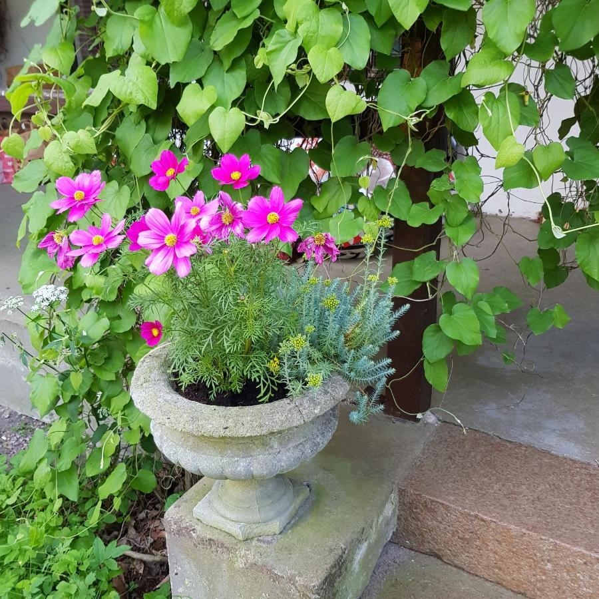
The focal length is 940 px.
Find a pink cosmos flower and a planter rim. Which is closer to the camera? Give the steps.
Pink cosmos flower: at (168, 241), depth ~ 148.5 cm
Planter rim: at (223, 416), depth ~ 163.8 cm
Compare the depths: 148.5 < 163.8
Closer: pink cosmos flower
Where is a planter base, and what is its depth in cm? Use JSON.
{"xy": [252, 506], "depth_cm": 184.9}
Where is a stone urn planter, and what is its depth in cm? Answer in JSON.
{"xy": [239, 448], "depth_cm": 168.2}
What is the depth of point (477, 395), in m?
2.362
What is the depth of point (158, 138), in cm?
196.3
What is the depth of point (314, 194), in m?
2.023
